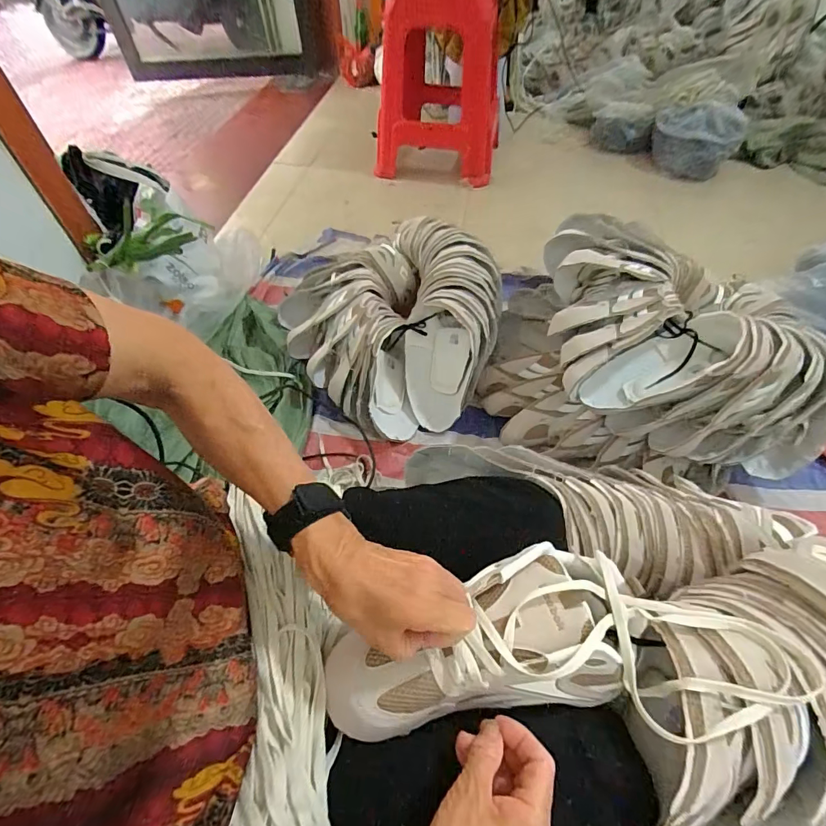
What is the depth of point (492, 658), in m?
0.32
